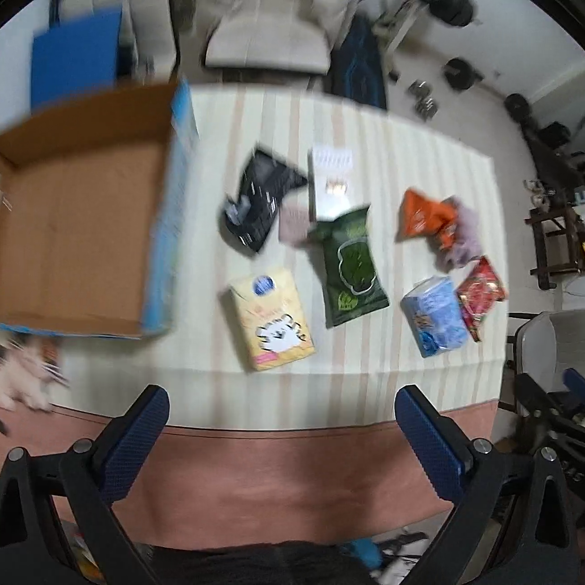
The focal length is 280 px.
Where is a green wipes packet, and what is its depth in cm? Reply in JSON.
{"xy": [351, 266], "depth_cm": 27.9}
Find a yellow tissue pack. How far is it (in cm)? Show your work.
Location: (272, 317)
Edges: (258, 276), (284, 364)
Size in pixels = sqrt((284 - 258)^2 + (364 - 276)^2) = 92 px
Physical size ≈ 9.0 cm
Distance = focal length * physical size / size in pixels = 280 * 9.0 / 92 = 27.4 cm
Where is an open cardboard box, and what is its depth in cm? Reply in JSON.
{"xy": [63, 216], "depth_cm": 26.3}
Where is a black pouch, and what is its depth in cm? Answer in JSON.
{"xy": [258, 203], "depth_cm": 28.4}
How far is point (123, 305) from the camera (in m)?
0.27
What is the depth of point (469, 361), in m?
0.35
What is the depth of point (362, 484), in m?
0.32
